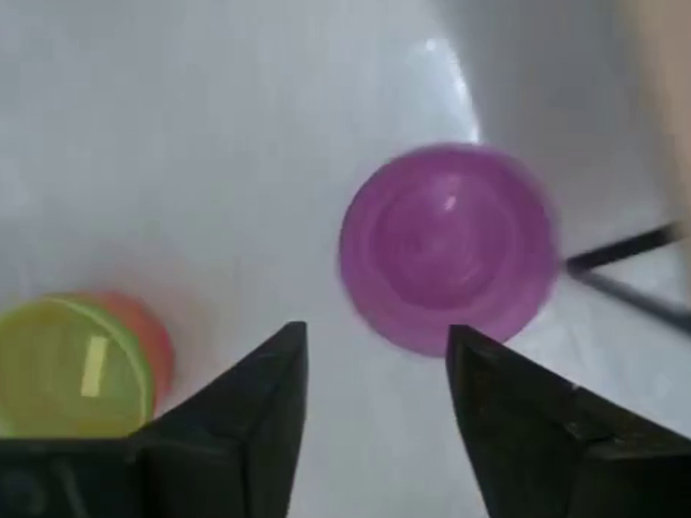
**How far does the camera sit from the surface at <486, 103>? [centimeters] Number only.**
29.8

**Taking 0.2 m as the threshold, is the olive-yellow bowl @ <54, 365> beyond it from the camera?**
yes

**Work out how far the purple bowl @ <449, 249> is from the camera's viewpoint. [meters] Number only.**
0.311

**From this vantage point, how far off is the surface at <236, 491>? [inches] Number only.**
2.3

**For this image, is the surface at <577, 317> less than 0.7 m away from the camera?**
yes

